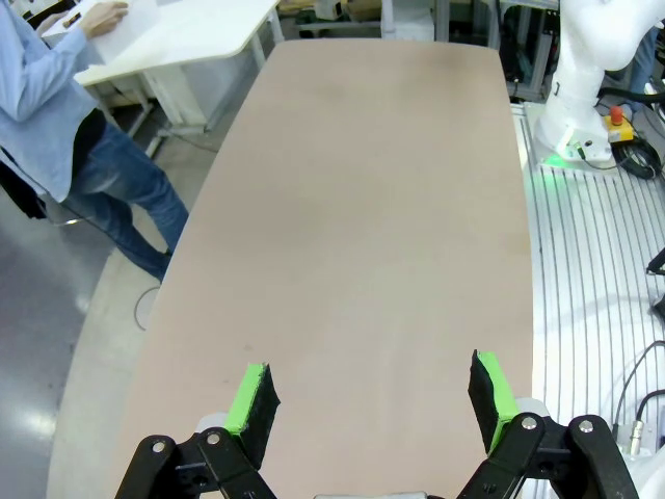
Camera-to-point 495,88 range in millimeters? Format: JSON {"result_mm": 757}
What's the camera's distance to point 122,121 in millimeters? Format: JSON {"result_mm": 2391}
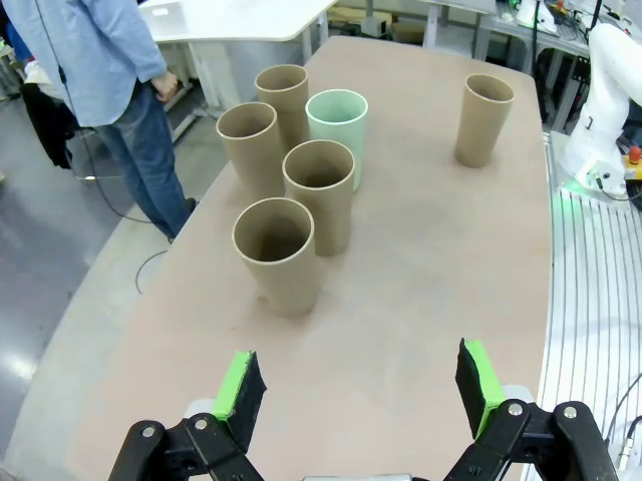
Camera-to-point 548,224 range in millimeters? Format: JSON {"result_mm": 554}
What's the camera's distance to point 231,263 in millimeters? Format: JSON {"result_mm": 554}
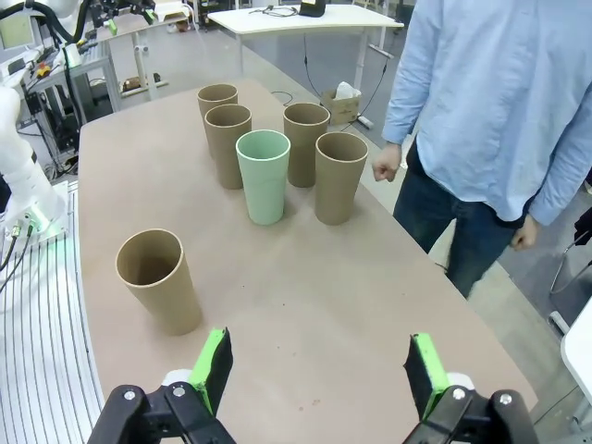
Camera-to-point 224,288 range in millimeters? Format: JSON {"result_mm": 538}
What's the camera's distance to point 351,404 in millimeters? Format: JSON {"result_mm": 419}
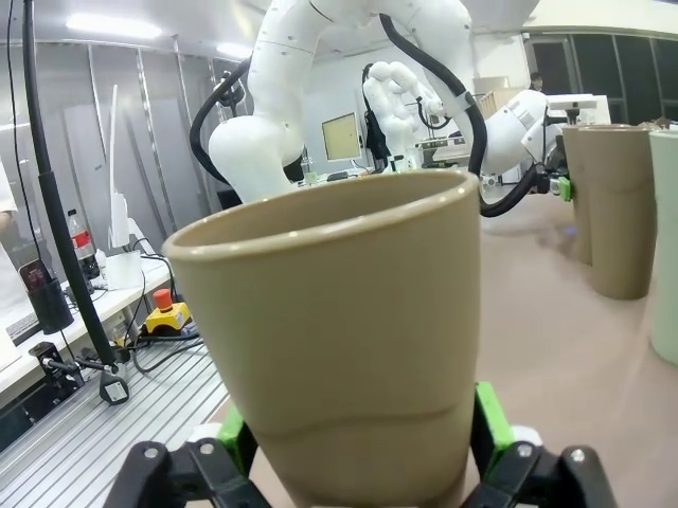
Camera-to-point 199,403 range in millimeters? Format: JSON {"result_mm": 541}
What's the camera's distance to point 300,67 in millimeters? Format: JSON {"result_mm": 584}
